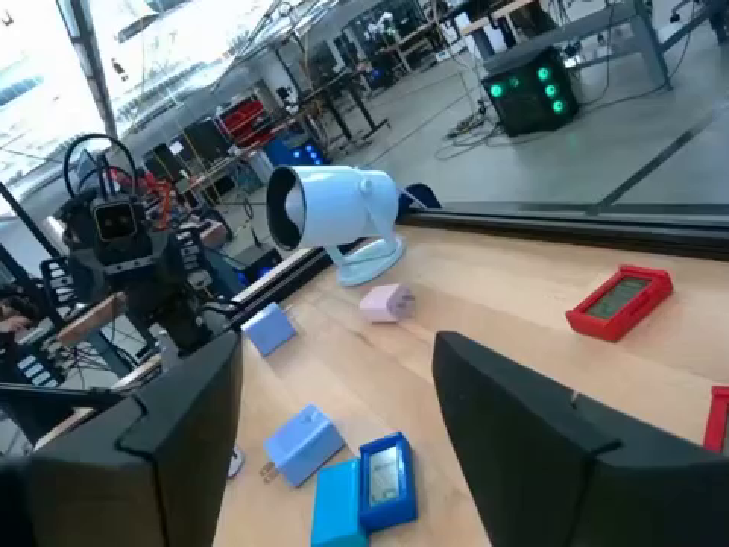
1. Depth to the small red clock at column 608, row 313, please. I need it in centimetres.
I'd estimate 33.6 centimetres.
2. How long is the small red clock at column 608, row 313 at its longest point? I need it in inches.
2.6 inches, roughly.
